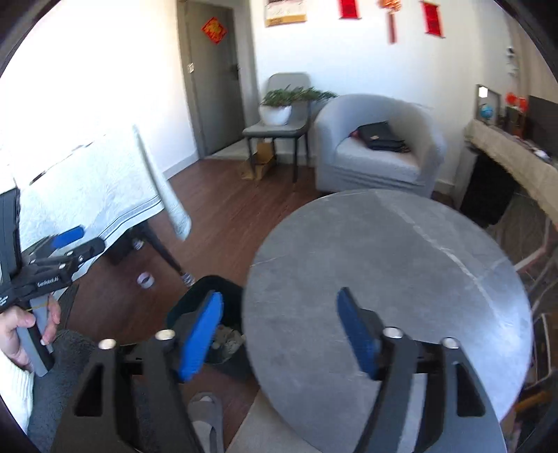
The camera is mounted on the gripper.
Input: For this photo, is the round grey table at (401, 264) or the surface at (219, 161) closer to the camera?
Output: The round grey table at (401, 264)
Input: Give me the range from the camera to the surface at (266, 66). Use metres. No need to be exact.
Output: 1.34 m
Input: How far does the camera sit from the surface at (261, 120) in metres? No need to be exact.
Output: 1.45 m
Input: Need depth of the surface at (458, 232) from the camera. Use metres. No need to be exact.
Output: 0.30 m
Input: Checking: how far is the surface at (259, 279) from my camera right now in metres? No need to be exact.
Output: 0.27 m
